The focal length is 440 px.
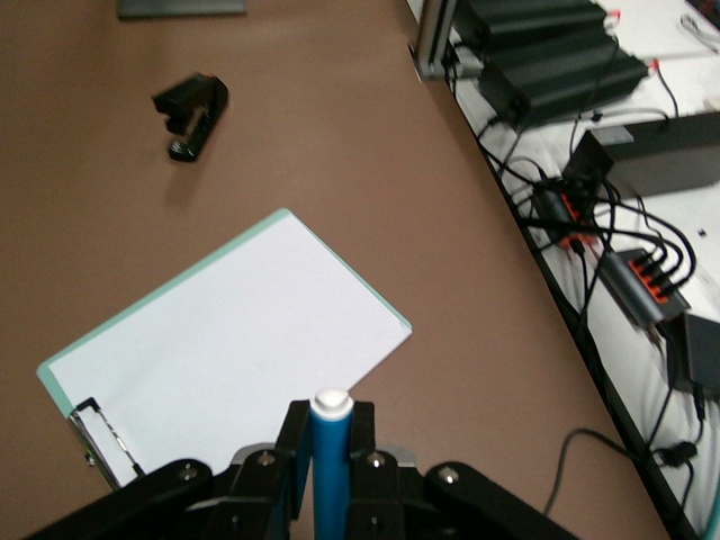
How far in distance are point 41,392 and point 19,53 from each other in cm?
56.1

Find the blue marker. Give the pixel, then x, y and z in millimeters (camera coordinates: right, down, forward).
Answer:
[332,461], at (-10, 64, 146)

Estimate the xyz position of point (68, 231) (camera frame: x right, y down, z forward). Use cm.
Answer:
(-34.5, -4.8, 50.5)

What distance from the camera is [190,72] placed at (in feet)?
2.199

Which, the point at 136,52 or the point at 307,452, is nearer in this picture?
the point at 307,452

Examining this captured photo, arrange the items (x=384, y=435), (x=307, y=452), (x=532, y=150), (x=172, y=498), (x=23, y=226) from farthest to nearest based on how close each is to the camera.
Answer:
1. (x=532, y=150)
2. (x=23, y=226)
3. (x=384, y=435)
4. (x=307, y=452)
5. (x=172, y=498)

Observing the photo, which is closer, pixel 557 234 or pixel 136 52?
pixel 557 234

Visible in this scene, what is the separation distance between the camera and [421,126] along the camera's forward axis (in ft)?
2.125

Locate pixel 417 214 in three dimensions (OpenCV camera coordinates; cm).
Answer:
(7.1, -7.4, 56.0)

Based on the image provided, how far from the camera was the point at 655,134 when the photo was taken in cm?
56.6

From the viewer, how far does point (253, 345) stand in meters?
0.448

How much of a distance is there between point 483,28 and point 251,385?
26.40 inches

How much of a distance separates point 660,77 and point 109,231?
0.922 meters

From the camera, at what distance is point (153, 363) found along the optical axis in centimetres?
43.0

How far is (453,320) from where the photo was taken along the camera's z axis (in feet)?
1.590

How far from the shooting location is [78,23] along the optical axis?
0.715m

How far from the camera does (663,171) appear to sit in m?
0.574

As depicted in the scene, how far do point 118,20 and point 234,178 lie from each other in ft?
1.380
